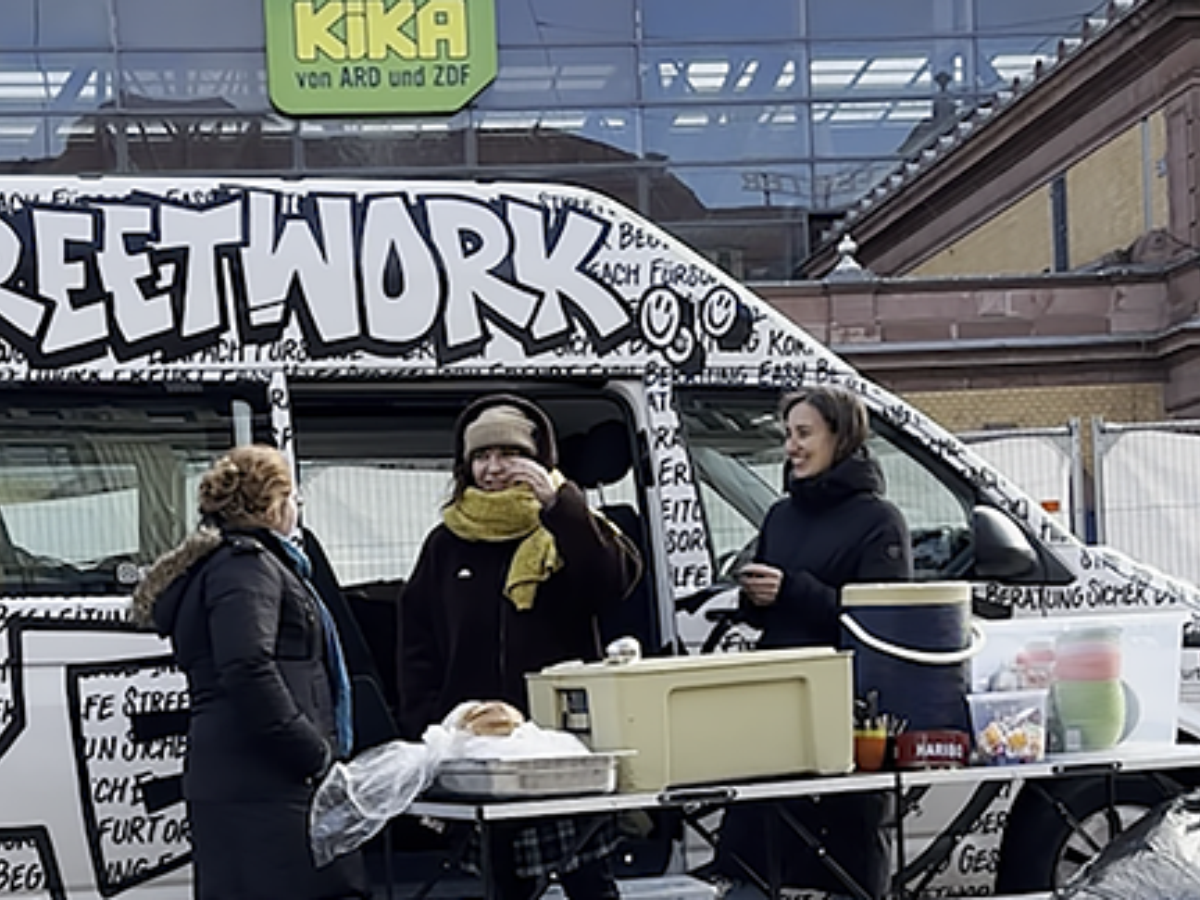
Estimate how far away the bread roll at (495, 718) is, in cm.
427.0
